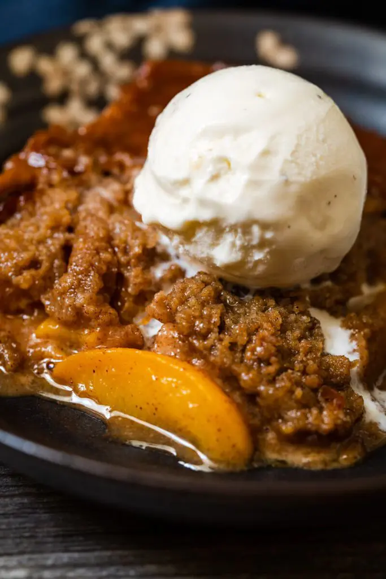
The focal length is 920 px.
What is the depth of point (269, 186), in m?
0.219
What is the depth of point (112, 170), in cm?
26.7
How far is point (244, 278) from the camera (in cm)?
23.2
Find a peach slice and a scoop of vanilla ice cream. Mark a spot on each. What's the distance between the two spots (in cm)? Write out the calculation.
Peach slice: pixel (162, 398), depth ≈ 21.3 cm
Scoop of vanilla ice cream: pixel (255, 176), depth ≈ 21.9 cm
Offset in the image plane ≈ 5.7 cm
Depth offset = 21.9 - 21.3 = 0.6 cm
Distance = √(offset in the image plane² + depth offset²) = √(5.7² + 0.6²) = 5.7 cm
